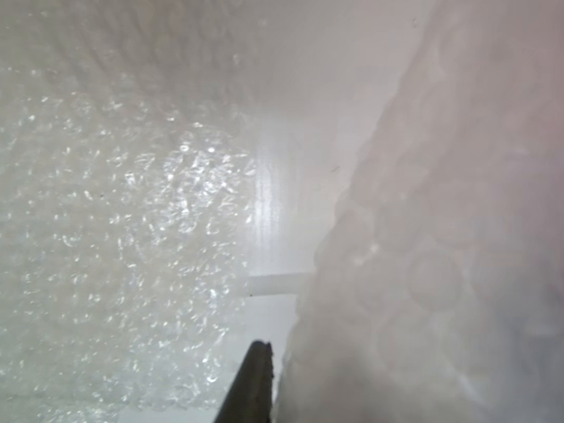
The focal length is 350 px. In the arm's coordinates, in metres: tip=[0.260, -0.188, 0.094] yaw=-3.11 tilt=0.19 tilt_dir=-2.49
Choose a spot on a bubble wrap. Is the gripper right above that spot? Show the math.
Bubble wrap: pixel (30, 19)
Where the gripper would land: (277, 213)
Gap right in the image ≈ -0.086 m
Gap up in the image ≈ 0.082 m
Image right, in the arm's axes = (cos(yaw), sin(yaw)) = (cos(-3.11), sin(-3.11)) = (-1.000, -0.032)
Image up, in the arm's axes = (-sin(yaw), cos(yaw)) = (0.032, -1.000)
Move = gap right × image right + gap up × image up = -0.086 × (-1.000, -0.032) + 0.082 × (0.032, -1.000) = (0.089, -0.079) m
New position = tip + move = (0.260, -0.188) + (0.089, -0.079) = (0.349, -0.267) m
Distance to move = √(0.089² + (-0.079)²) = 0.119 m
Lined up (within 0.02 m)? 0.119 ≥ 0.02, so no
